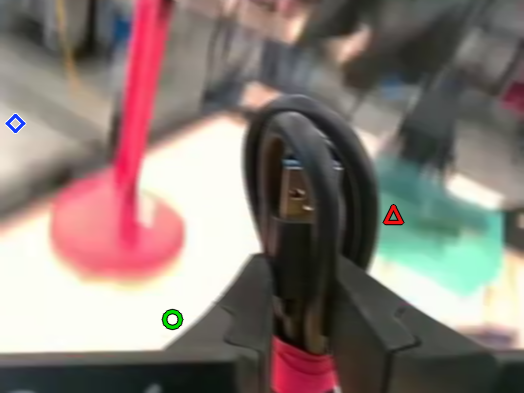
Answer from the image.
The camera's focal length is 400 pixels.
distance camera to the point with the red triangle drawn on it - 25.3 inches
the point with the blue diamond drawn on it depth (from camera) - 87.8 inches
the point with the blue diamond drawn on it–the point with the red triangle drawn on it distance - 90.2 inches
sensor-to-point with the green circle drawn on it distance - 15.4 inches
